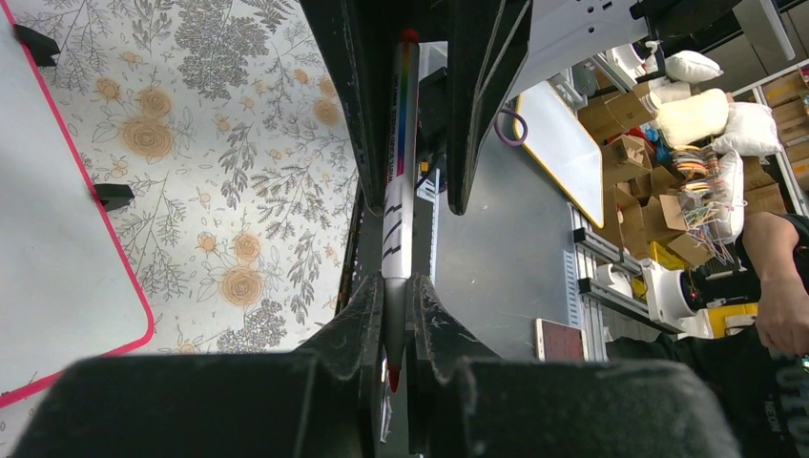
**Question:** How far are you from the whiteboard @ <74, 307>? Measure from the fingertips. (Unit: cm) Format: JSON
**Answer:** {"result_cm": 25.1}

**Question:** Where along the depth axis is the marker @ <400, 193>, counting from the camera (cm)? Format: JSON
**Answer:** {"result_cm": 13.8}

